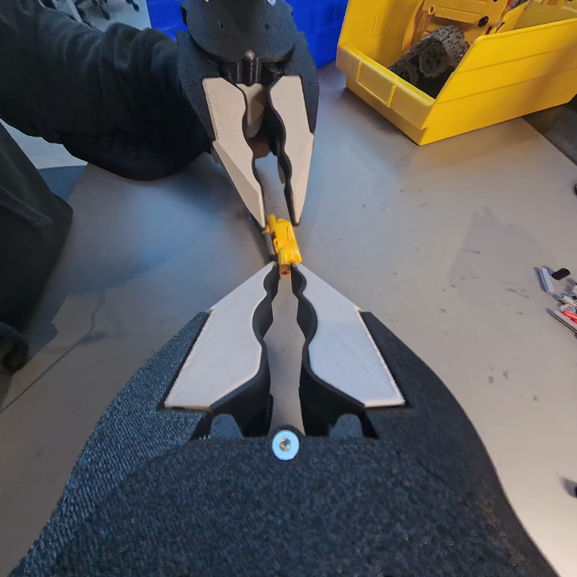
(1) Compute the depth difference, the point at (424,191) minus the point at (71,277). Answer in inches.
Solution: The gap is 2.0 inches.
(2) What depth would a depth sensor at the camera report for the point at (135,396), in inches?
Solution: 2.6 inches.
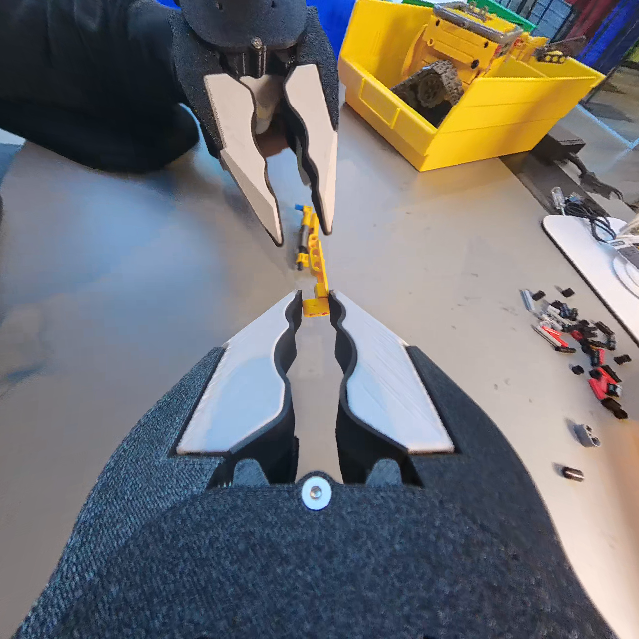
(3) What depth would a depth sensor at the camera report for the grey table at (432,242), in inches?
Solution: 11.1 inches.
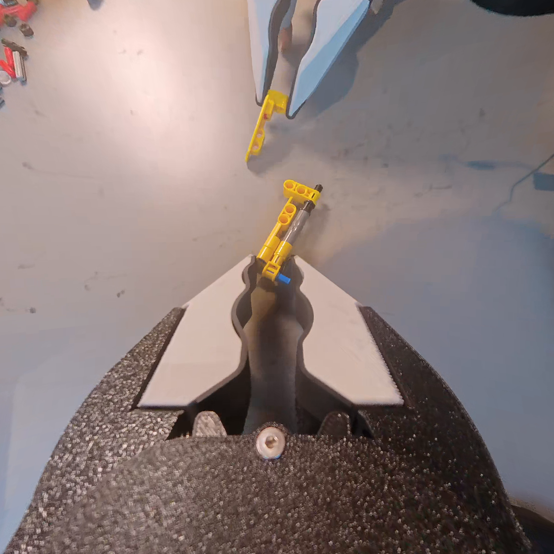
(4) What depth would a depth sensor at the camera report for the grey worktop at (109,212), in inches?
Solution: 6.4 inches.
